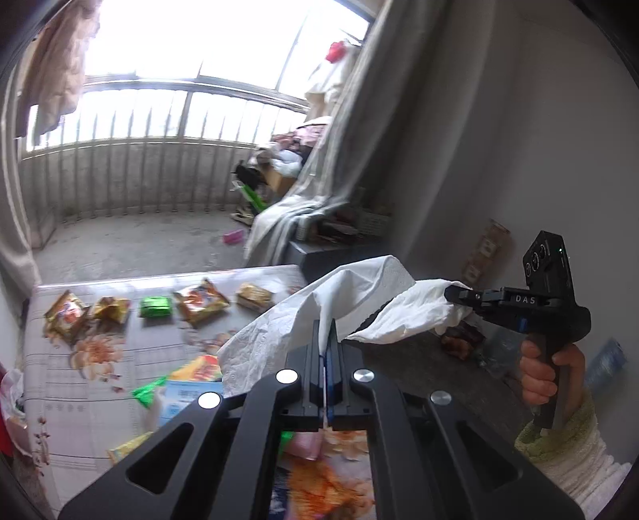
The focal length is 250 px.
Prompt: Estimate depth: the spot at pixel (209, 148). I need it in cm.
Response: 165.5 cm.

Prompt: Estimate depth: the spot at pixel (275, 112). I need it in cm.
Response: 174.7 cm.

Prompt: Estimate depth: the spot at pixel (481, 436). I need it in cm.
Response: 4.6 cm.

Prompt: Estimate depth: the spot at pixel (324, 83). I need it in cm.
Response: 143.5 cm.

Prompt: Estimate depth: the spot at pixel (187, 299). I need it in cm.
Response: 44.8 cm.

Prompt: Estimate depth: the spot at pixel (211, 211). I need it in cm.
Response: 191.7 cm.

